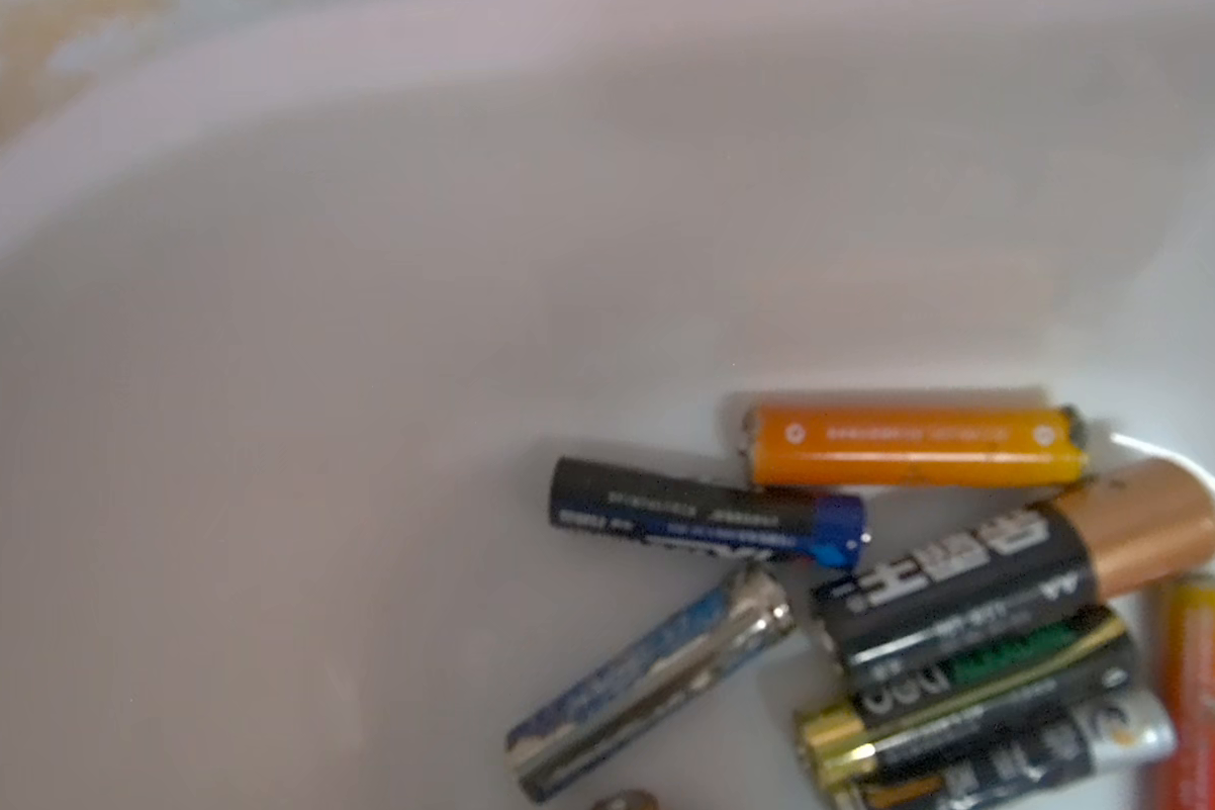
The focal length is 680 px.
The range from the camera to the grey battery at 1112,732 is 89 millimetres.
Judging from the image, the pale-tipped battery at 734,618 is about 45 millimetres long.
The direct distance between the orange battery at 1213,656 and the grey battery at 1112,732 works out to 16 millimetres.
